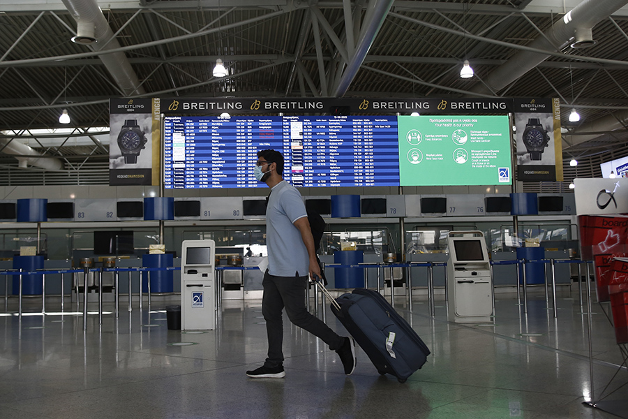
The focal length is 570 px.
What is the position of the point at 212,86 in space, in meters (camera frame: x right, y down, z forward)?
(-3.04, -3.68, 17.00)

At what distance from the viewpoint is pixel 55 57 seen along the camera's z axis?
11.0 meters

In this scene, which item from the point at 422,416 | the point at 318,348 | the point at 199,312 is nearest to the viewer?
the point at 422,416

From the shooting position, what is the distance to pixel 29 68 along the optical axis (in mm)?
14234

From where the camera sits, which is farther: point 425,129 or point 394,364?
point 425,129

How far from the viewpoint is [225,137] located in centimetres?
1076

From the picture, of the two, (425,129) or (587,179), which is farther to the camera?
(425,129)

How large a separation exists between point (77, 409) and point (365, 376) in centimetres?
193

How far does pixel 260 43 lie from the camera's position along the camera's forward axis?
13.4m

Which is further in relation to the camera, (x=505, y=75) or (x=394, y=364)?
(x=505, y=75)

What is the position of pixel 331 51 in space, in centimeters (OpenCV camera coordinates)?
(43, -382, 1373)

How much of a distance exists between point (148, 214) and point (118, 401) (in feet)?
24.1

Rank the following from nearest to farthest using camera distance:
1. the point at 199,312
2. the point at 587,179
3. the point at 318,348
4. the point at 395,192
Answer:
1. the point at 587,179
2. the point at 318,348
3. the point at 199,312
4. the point at 395,192

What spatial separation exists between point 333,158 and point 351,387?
24.4 feet

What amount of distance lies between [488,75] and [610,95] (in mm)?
5358

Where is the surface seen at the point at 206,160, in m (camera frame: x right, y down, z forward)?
(-2.01, -0.92, 10.65)

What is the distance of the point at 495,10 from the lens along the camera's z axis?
38.0 feet

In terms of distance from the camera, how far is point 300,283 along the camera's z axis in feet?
13.1

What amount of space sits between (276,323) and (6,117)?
17.7m

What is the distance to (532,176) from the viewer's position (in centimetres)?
1095

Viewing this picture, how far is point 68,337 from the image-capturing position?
6.75 m

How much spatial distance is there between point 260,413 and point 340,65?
983 centimetres

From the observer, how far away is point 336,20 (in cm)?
1235
